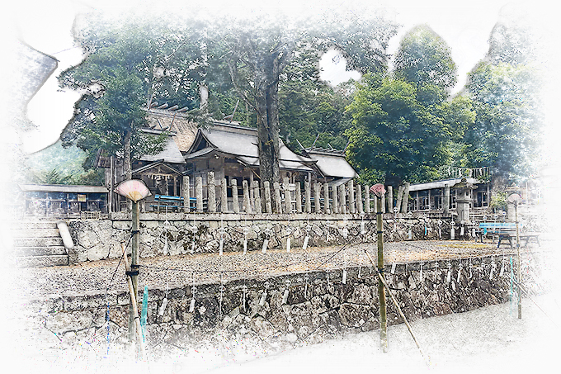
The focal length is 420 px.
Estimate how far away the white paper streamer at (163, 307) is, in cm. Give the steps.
Endpoints: (166, 297), (159, 315)
True span ≈ 20.8 cm
Span in the image = √((166 - 159)² + (315 - 297)²) = 19 px
Depth = focal length · true span / span in the image = 420 · 20.8 / 19 = 459.8 cm
